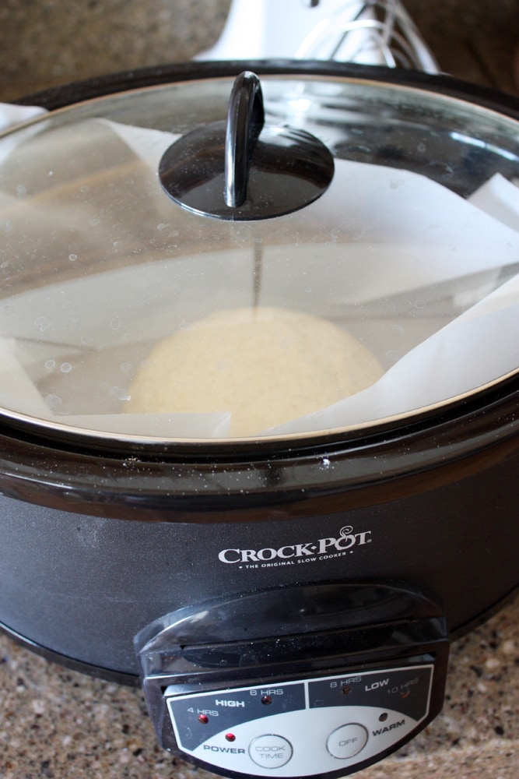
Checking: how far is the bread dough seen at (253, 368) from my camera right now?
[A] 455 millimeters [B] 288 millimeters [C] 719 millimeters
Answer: [C]
